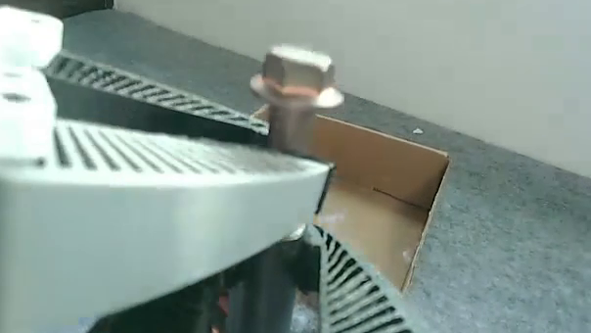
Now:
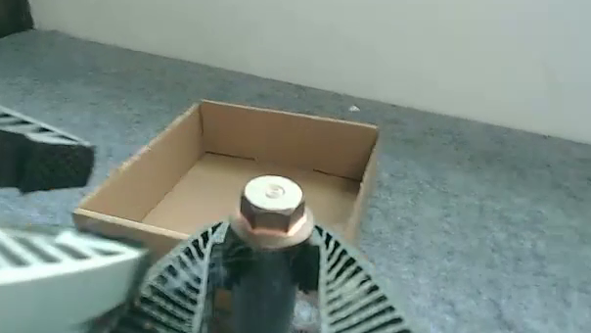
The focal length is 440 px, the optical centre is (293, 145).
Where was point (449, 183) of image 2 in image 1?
[514, 225]
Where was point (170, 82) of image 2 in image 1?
[236, 78]
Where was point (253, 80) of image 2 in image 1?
hidden
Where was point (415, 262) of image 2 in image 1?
[474, 303]
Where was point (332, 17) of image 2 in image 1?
[409, 35]
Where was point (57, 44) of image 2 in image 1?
[132, 25]
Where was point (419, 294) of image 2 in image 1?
out of view
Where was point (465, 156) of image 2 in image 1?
[532, 198]
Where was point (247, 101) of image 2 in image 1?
hidden
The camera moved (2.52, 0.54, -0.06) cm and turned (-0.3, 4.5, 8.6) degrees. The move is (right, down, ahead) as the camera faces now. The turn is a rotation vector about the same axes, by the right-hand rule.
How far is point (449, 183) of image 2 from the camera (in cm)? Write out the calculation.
Match in image 1: (514, 225)
Lens distortion: small
Without the rotation = (514, 225) rotated by (0.3, -4.5, -8.6) degrees = (481, 190)
Parallax in x = 481 − 449 = 32 px
Pixels from centre = 481 − 293 = 188 px
Depth = (focal length × move right − pixels from centre × move ahead) / parallax = (440 × 2.52 − 188 × (-0.06)) / 32 = (1108.8 − (-11.28)) / 32 = 1120.08 / 32 = 35.0 cm
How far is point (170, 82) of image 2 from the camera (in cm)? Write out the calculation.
Match in image 1: (236, 78)
Lens distortion: small
Without the rotation = (236, 78) rotated by (0.3, -4.5, -8.6) degrees = (191, 87)
Parallax in x = 191 − 170 = 21 px
Pixels from centre = 191 − 293 = -102 px
Depth = (focal length × move right − pixels from centre × move ahead) / parallax = (440 × 2.52 − (-102) × (-0.06)) / 21 = (1108.8 − 6.12) / 21 = 1102.68 / 21 = 52.5 cm
